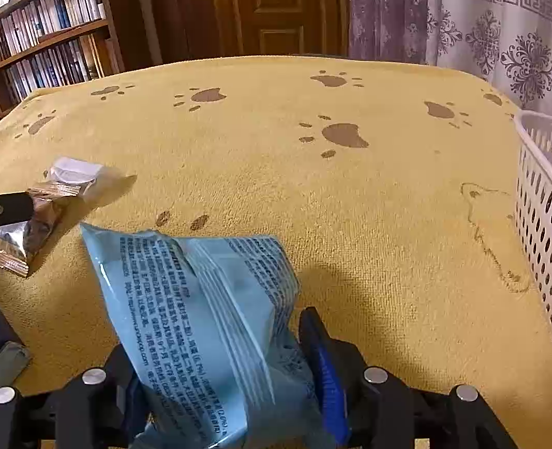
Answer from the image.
camera proximity point [467, 106] vs the light blue snack bag @ [205, 311]	The light blue snack bag @ [205, 311]
farther-by point [323, 29] vs point [242, 391]	1024 millimetres
point [441, 244] vs point [133, 352] farther	Point [441, 244]
